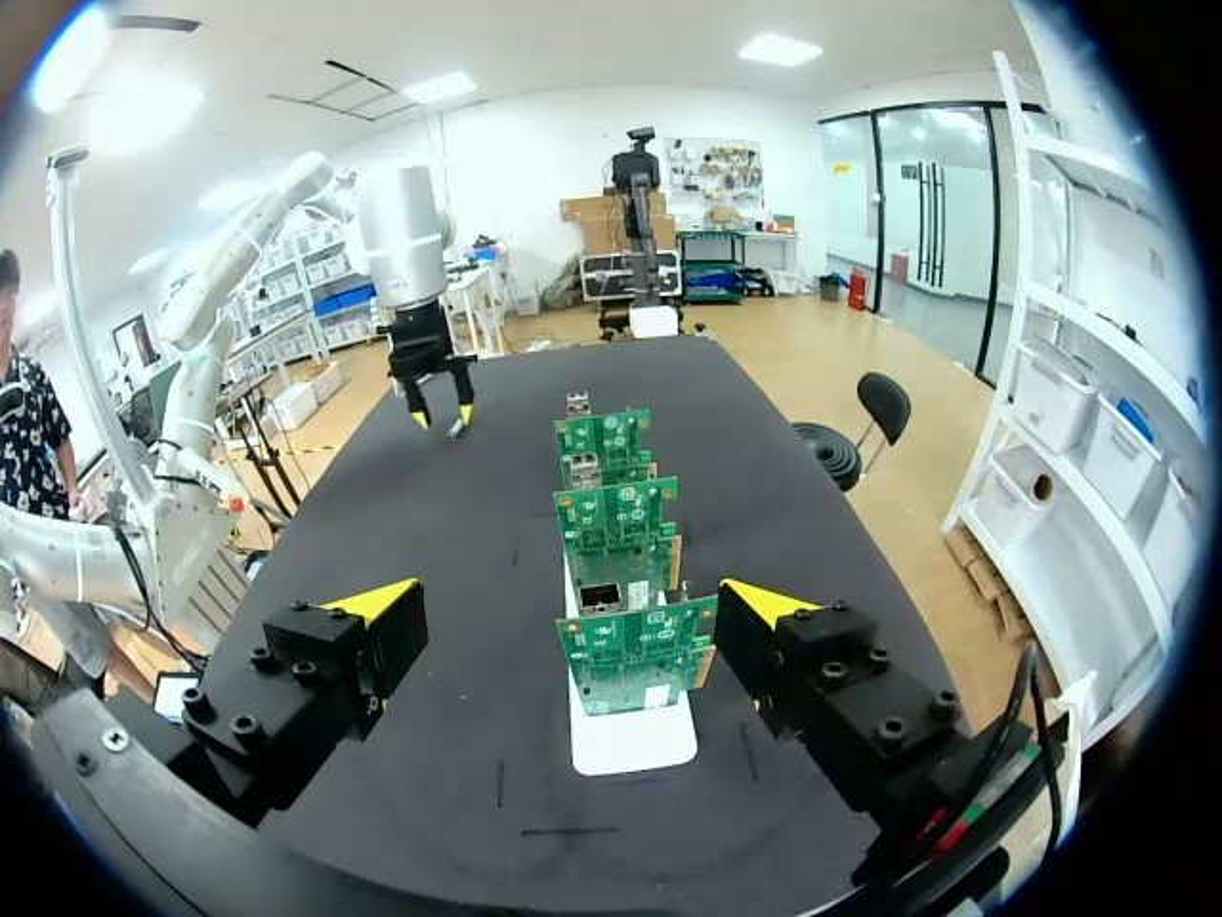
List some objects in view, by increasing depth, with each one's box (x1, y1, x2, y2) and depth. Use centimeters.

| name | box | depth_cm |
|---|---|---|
| green circuit board | [556, 596, 718, 716] | 16.6 |
| green circuit board | [554, 478, 680, 554] | 21.7 |
| green circuit board | [554, 411, 657, 489] | 28.2 |
| black stool | [792, 373, 911, 491] | 88.5 |
| white storage bin | [271, 382, 317, 430] | 256.0 |
| white storage bin | [311, 361, 342, 405] | 290.8 |
| cardboard box | [559, 191, 666, 222] | 323.6 |
| red fire extinguisher | [848, 267, 867, 311] | 325.6 |
| cardboard box | [580, 214, 678, 256] | 339.9 |
| black trash can | [819, 275, 840, 302] | 358.0 |

